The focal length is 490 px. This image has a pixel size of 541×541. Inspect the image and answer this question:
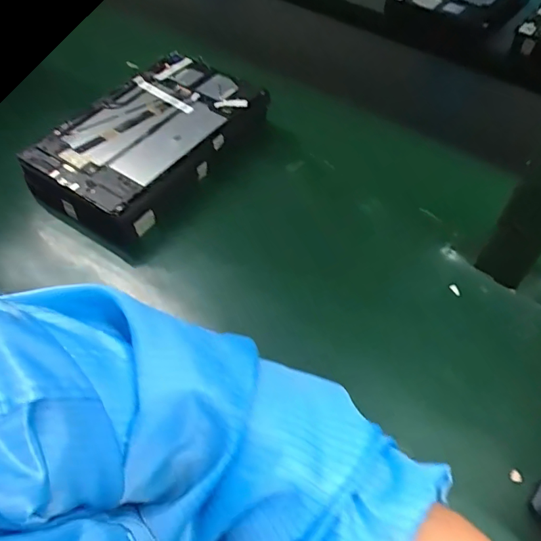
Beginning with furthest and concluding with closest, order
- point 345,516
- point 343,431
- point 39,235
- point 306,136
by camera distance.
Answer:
point 306,136 → point 39,235 → point 343,431 → point 345,516

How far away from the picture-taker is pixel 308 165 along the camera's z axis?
541mm

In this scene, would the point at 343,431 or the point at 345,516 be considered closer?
the point at 345,516

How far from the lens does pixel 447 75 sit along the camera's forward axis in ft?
2.442

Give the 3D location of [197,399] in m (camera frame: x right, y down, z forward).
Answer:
(-0.034, 0.060, 0.227)

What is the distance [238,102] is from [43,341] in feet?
1.249

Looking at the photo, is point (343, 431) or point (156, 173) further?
point (156, 173)

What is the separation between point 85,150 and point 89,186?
0.058 meters

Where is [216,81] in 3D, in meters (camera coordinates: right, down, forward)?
(-0.060, -0.208, 0.538)

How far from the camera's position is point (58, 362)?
0.205 metres

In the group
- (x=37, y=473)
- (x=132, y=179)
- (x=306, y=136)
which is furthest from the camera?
(x=306, y=136)

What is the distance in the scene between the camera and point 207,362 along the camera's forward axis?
242mm

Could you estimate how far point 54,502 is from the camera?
0.209 metres

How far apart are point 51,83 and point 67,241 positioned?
369 millimetres

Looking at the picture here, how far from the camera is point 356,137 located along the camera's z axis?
747 mm

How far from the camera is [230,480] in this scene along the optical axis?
23.3 cm

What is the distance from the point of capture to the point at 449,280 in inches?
17.19

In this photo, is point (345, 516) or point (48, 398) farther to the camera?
point (345, 516)

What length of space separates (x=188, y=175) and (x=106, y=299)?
261mm

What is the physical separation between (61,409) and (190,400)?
0.056 m

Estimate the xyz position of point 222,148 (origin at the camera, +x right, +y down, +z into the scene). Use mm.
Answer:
(-50, -128, 511)

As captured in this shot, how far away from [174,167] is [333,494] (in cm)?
33.7

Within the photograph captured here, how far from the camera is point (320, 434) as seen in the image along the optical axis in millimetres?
244
